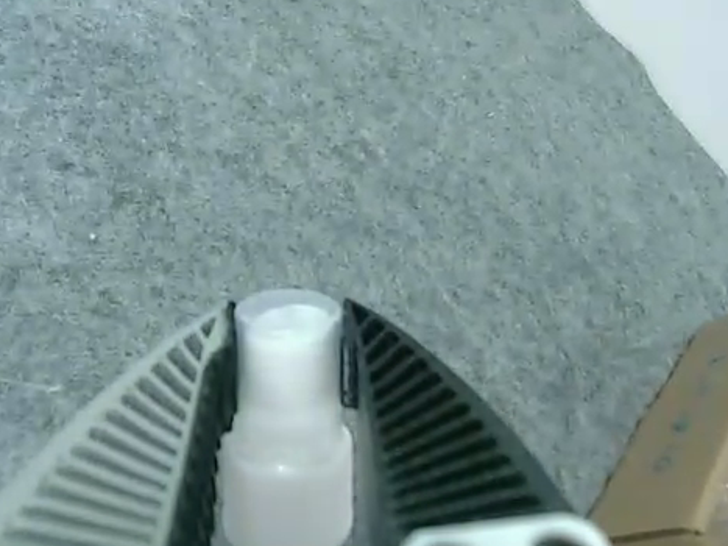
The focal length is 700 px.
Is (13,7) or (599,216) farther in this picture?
(599,216)

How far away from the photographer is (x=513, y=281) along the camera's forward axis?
0.318 m

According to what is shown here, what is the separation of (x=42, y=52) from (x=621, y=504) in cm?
27.1

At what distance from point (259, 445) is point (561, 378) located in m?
0.206

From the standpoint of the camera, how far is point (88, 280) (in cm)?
21.7

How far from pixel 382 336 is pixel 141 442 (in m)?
0.043

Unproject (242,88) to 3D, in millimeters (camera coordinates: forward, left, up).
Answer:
(289, 51, 77)

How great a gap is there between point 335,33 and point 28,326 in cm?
20.8

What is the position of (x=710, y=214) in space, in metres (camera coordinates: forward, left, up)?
(0.442, -0.212, 0.036)

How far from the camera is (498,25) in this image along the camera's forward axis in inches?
16.58

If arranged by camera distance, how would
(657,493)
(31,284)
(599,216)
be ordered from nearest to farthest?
(31,284) < (657,493) < (599,216)

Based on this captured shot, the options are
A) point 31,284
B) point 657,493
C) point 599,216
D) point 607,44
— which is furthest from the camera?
point 607,44

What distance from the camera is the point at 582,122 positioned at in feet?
1.365

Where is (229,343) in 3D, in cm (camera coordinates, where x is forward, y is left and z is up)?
(12.2, 2.3, -1.2)

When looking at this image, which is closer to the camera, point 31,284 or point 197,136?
point 31,284

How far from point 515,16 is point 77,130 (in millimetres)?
297

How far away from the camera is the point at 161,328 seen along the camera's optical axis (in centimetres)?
22.2

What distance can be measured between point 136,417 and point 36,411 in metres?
0.114

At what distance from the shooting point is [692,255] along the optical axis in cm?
40.8

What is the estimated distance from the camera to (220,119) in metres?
0.275

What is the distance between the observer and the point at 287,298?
0.438 feet

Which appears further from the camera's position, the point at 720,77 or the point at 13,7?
the point at 720,77

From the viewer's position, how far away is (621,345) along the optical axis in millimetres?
336
